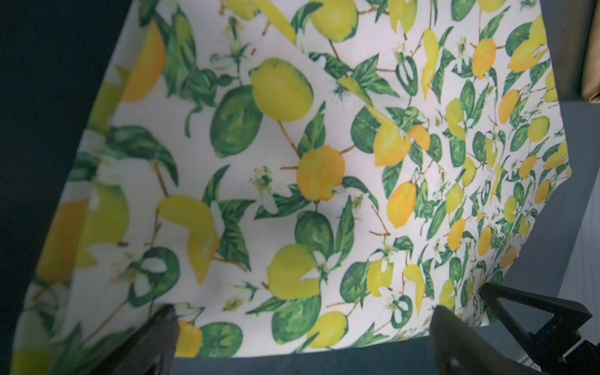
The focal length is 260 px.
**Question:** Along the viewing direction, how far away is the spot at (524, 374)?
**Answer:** 66 mm.

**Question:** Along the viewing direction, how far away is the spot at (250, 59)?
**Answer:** 86 mm.

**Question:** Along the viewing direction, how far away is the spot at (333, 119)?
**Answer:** 108 mm.

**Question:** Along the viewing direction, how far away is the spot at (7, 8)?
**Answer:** 61 mm.

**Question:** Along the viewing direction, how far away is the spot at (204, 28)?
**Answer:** 77 mm.

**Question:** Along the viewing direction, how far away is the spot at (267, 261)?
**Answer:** 106 mm.

